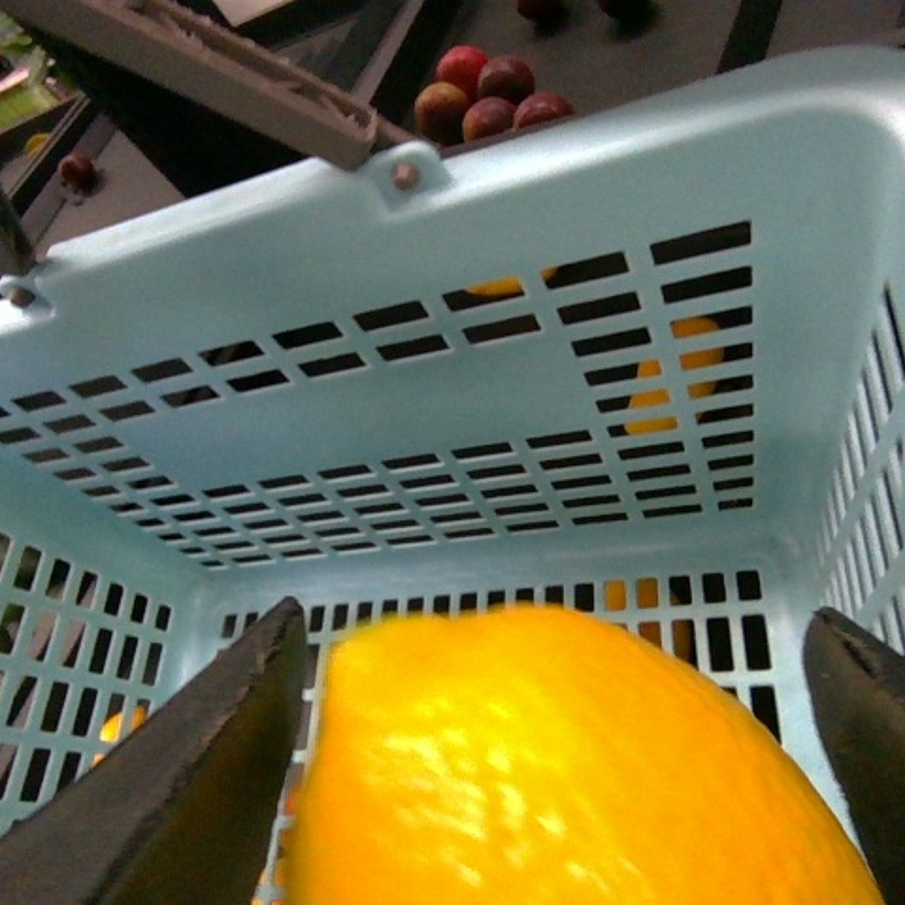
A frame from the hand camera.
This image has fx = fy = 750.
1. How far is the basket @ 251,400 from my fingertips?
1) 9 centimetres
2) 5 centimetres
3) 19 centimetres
3)
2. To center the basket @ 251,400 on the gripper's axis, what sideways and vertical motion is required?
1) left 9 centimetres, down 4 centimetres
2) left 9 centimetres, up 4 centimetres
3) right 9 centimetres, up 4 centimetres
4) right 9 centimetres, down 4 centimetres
1)
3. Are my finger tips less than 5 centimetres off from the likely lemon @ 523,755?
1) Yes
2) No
1)
